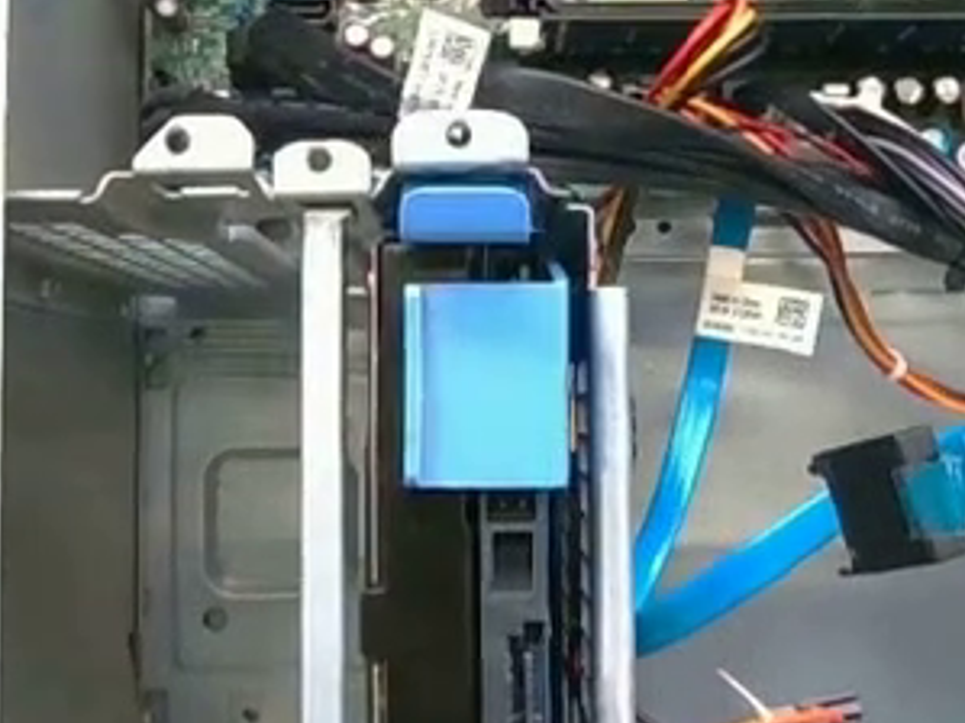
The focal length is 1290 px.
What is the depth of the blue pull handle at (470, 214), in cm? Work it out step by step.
Real span ≈ 1.7 cm
Opposite edges: (395, 214), (530, 214)
Span in pixels = 530 − 395 = 135 px
Depth = focal length × real span / span in pixels = 1290 × 1.7 / 135 = 16.2 cm
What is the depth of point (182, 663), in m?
0.31
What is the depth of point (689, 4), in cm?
29.9
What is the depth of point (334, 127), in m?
0.25
